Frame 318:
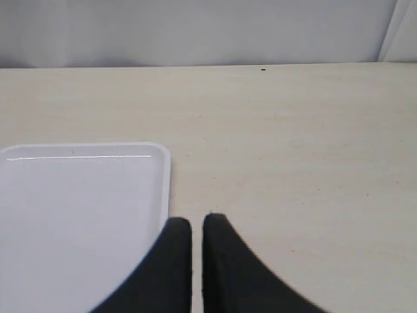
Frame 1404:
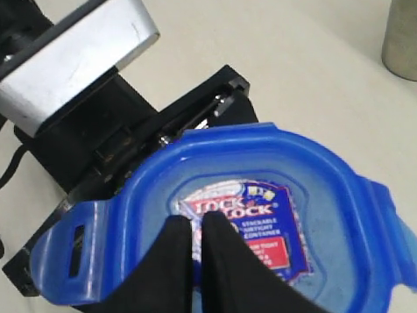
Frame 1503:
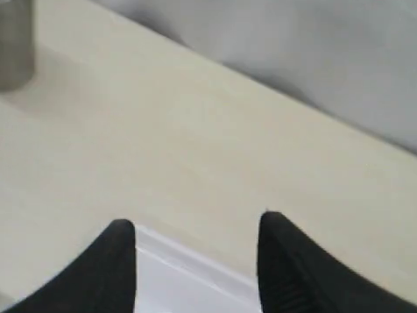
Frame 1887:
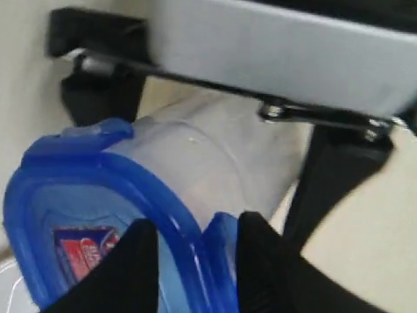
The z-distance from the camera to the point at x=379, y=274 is 39 cm.
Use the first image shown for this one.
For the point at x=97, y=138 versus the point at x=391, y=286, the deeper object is the point at x=97, y=138.
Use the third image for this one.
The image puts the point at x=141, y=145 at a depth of 48 cm.
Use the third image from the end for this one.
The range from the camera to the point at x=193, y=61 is 43 cm.
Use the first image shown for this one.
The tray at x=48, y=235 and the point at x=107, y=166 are 11 cm apart.
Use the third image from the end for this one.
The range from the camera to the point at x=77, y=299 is 13 cm.
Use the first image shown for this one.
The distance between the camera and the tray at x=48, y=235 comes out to 39 cm.
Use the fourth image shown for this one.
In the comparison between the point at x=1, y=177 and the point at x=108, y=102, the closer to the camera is the point at x=108, y=102.
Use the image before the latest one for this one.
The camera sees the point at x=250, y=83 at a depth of 56 cm.
